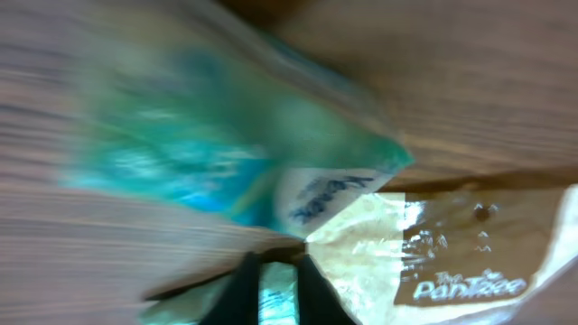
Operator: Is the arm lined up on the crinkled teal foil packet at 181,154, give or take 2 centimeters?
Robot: No.
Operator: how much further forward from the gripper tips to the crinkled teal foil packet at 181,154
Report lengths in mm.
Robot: Still 15 millimeters.
